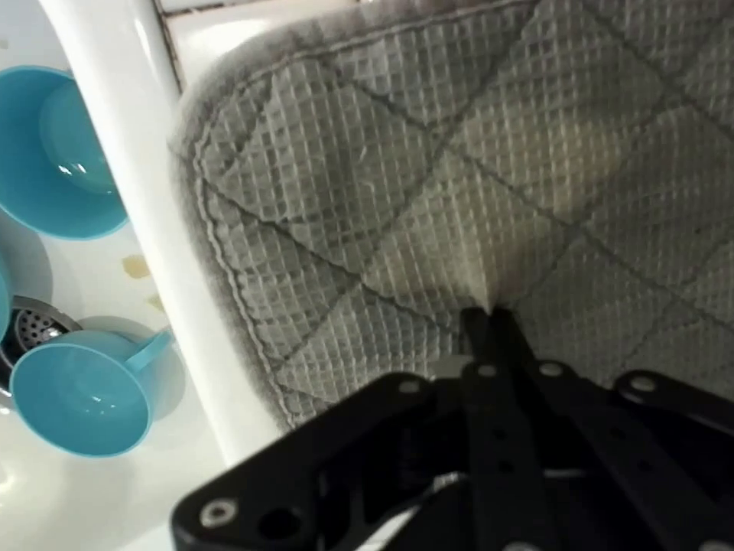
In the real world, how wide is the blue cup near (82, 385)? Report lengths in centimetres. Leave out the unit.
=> 10.1
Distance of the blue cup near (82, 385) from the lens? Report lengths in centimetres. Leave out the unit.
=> 43.2
